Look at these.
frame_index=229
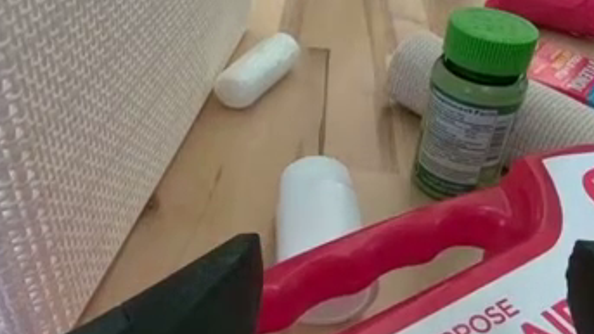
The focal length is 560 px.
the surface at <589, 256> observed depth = 92 millimeters
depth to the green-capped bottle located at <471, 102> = 316 millimeters
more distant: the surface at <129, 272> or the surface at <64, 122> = the surface at <129, 272>
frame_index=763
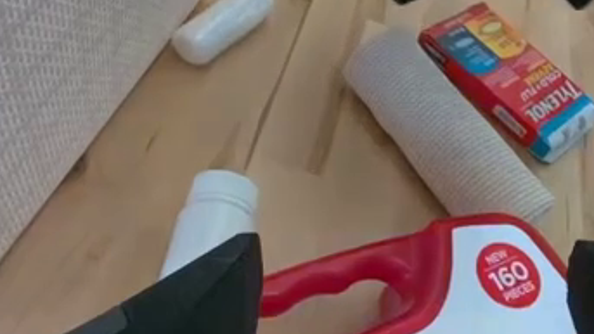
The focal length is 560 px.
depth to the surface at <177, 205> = 339 millimeters
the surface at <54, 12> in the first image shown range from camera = 191 millimeters
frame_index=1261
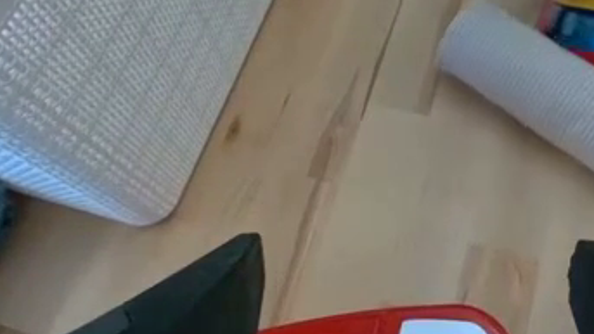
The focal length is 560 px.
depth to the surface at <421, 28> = 421 millimeters
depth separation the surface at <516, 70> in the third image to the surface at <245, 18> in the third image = 70 millimeters
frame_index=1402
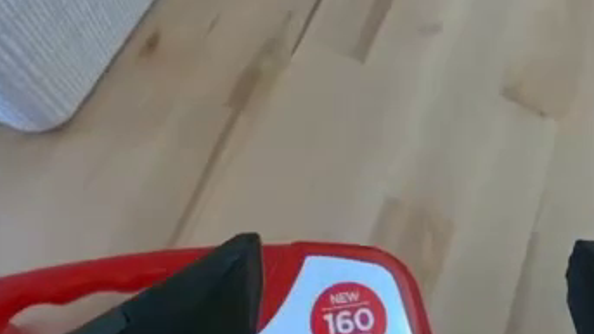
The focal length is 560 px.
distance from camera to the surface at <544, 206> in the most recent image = 343 millimeters
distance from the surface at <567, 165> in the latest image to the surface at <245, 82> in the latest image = 219 millimeters
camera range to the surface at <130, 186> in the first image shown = 303 millimeters
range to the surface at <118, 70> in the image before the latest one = 286 millimeters
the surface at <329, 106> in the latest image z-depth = 367 millimeters
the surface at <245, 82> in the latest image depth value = 373 millimeters
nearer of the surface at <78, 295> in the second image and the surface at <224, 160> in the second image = the surface at <78, 295> in the second image
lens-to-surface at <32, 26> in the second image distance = 245 millimeters
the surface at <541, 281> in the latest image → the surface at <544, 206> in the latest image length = 48 millimeters
